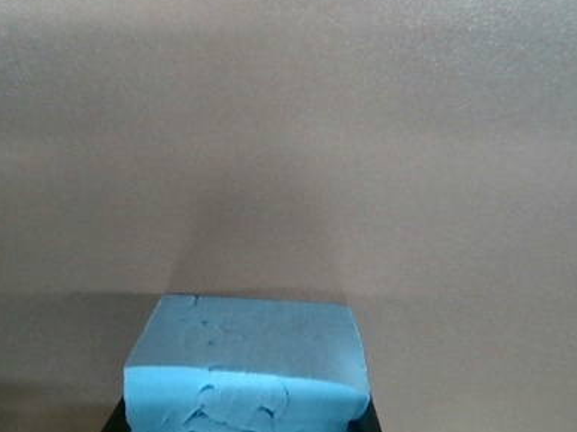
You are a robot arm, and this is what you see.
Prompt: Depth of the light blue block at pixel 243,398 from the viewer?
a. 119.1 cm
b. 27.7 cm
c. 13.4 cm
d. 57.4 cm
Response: c

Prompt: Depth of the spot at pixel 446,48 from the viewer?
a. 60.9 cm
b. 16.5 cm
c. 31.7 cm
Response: b

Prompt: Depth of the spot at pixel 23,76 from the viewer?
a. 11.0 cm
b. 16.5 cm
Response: b

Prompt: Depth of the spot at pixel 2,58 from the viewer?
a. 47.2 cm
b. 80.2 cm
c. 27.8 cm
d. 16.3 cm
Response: d

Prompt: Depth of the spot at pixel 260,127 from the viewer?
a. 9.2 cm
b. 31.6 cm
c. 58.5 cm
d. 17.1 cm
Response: d

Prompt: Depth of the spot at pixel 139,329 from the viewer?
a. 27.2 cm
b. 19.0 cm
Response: b

